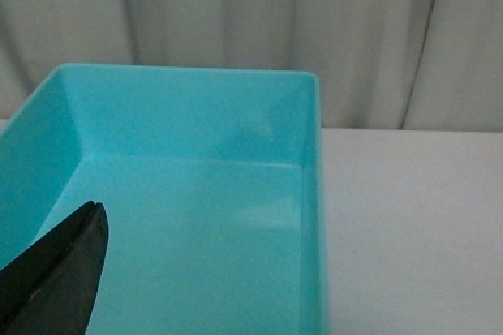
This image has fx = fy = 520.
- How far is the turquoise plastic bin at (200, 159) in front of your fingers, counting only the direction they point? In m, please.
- 0.34 meters.
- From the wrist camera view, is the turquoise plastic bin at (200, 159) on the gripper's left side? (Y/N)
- Y
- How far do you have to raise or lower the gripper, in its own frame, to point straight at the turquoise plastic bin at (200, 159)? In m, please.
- 0.24 meters down.
